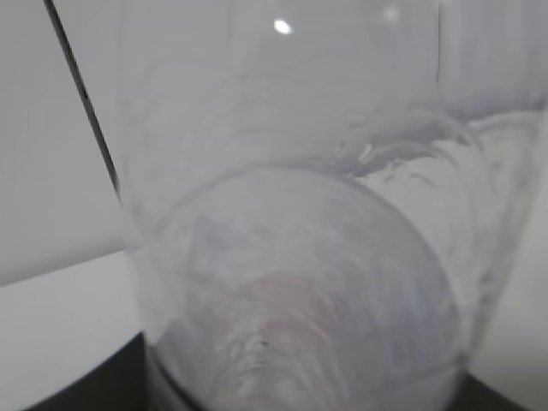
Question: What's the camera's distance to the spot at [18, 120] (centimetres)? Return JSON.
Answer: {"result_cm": 35.7}

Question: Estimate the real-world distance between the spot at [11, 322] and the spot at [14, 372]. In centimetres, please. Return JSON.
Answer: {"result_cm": 6.3}

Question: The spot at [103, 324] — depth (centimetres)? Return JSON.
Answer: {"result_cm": 32.9}

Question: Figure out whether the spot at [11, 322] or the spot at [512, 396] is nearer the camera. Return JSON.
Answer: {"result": "spot at [512, 396]"}

